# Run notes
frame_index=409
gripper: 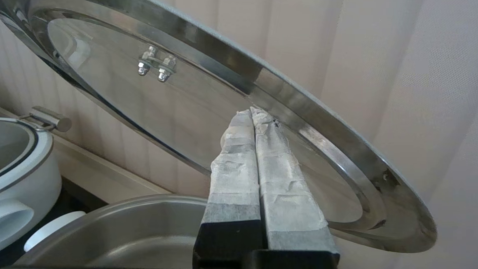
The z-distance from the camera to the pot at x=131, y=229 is 0.391 meters.
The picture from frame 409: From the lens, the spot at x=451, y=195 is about 0.292 meters away.
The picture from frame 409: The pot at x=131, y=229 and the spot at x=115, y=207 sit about 0.042 meters from each other.
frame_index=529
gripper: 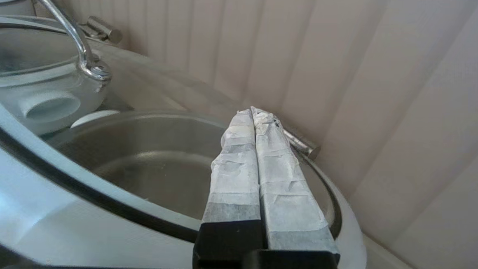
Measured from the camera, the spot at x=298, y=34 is 0.354 meters away.
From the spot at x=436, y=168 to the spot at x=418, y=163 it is 0.017 meters.
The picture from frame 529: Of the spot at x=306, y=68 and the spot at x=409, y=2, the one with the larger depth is the spot at x=306, y=68.
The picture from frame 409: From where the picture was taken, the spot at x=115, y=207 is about 0.380 meters away.
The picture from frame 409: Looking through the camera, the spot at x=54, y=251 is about 0.321 meters away.
